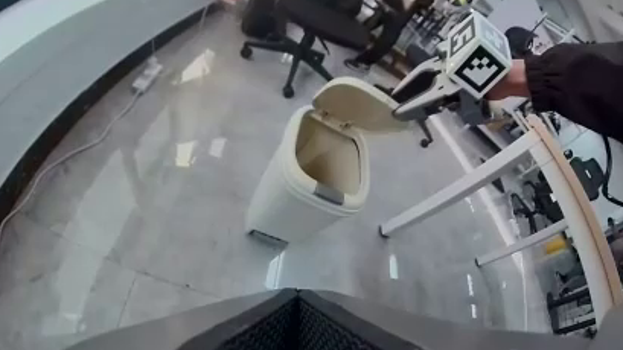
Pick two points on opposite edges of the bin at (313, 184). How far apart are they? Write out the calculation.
Actual size ≈ 22.4 cm
Edges: (280, 143), (368, 190)
Size in pixels = √((368 - 280)² + (190 - 143)²) = 100 px
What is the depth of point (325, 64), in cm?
166.7
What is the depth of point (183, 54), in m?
1.05
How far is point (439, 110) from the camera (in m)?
0.32
